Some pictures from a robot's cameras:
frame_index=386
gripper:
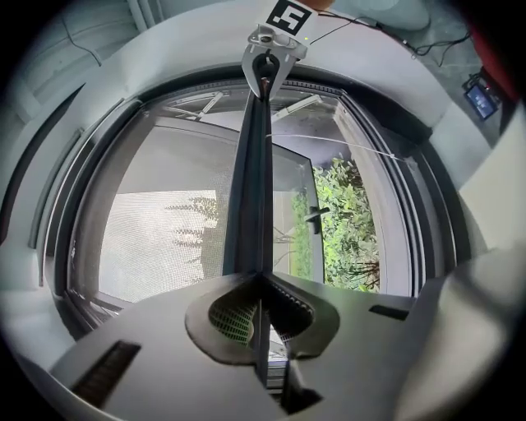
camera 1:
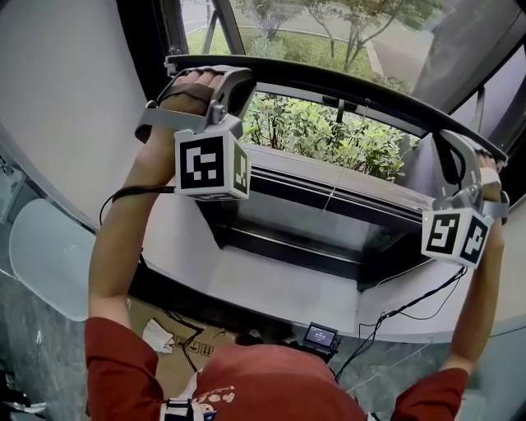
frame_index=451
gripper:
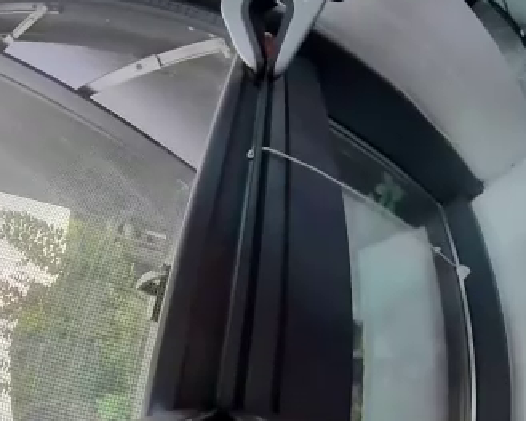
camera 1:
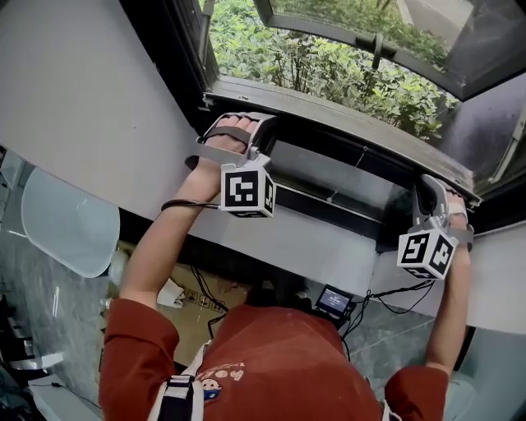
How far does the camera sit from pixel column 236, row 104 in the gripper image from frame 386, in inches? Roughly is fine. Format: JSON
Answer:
{"value_in": 15}
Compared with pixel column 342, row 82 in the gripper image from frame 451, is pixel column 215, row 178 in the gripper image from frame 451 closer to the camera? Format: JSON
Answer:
{"value": true}
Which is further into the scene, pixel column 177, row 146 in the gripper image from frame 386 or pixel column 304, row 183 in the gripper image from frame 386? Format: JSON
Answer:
{"value": "pixel column 304, row 183 in the gripper image from frame 386"}
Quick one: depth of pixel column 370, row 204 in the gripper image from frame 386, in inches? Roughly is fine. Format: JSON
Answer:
{"value_in": 11}
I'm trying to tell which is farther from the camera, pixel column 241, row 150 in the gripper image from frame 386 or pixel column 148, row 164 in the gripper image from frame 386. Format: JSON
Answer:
{"value": "pixel column 148, row 164 in the gripper image from frame 386"}
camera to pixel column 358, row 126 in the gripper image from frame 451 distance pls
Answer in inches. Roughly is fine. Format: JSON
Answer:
{"value_in": 22}
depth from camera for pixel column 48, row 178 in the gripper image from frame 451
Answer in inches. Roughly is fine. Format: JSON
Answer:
{"value_in": 14}
